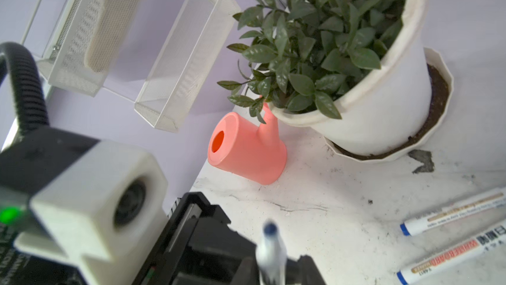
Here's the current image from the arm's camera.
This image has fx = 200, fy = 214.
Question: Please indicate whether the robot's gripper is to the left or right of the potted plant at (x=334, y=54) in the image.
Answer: Left

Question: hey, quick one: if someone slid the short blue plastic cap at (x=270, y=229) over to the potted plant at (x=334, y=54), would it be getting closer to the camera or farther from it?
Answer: Farther

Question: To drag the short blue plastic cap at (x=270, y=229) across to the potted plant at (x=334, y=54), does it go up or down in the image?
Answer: Up

